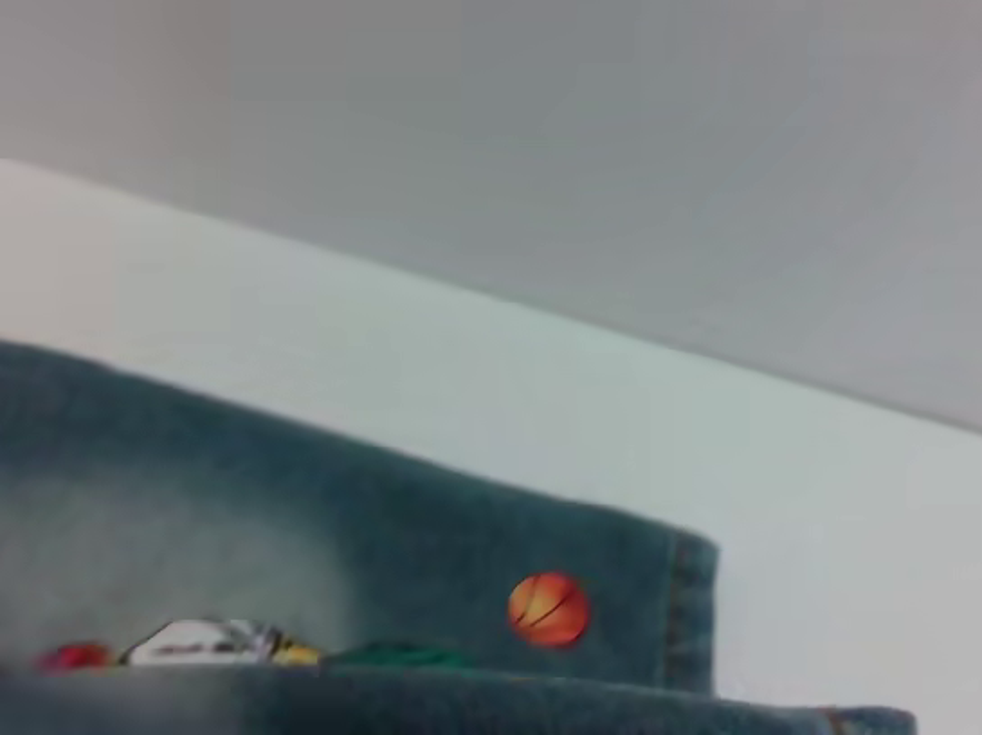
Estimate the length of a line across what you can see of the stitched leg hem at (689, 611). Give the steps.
Physical size ≈ 1.6 cm
Opposite edges: (669, 611), (714, 613)
Size in the image = sqrt((714 - 669)^2 + (613 - 611)^2) = 45 px
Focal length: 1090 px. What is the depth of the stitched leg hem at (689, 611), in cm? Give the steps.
Distance = focal length * physical size / size in the image = 1090 * 1.6 / 45 = 38.8 cm
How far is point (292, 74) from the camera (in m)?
0.44
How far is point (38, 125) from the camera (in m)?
0.49
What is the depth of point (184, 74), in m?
0.45
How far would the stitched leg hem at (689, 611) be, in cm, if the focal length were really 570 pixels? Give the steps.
Distance = focal length * physical size / size in the image = 570 * 1.6 / 45 = 20.3 cm
